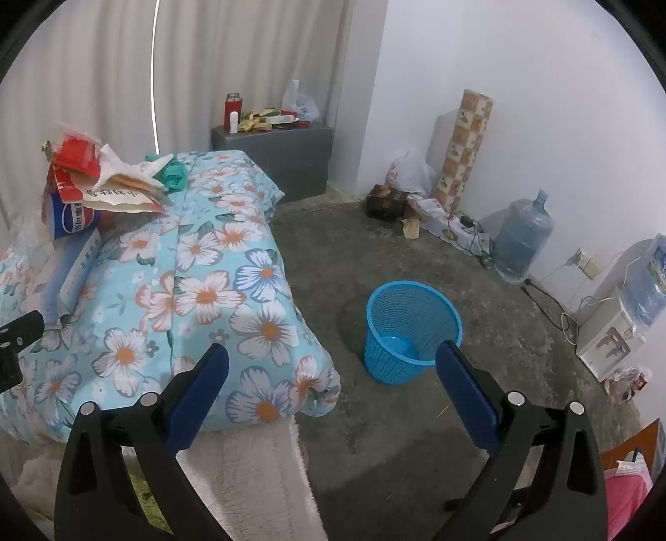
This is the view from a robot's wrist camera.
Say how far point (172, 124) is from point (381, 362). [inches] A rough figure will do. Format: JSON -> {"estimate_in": 51}
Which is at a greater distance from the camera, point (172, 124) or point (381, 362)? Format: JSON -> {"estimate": "point (172, 124)"}
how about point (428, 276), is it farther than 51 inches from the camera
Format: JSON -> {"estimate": false}
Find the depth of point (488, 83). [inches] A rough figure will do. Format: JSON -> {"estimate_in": 36}
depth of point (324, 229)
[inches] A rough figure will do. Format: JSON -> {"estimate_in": 47}
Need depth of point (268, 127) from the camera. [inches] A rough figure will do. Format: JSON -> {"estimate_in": 40}
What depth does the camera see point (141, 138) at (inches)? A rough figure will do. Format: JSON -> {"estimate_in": 32}
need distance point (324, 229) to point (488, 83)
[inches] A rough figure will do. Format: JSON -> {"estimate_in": 51}
